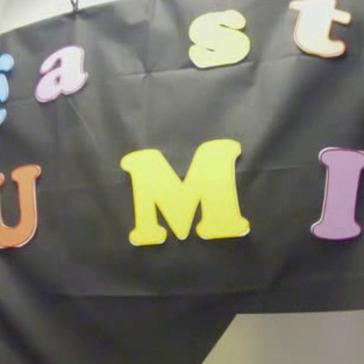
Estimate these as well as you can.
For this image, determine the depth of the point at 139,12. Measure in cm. About 126.2 cm from the camera.
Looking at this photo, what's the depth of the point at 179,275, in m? That's 1.089 m.
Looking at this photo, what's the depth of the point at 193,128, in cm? Estimated at 112.7 cm.
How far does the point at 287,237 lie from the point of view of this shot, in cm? Around 101.6 cm.
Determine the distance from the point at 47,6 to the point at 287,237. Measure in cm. It comes to 149.8 cm.
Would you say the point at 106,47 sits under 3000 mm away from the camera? Yes
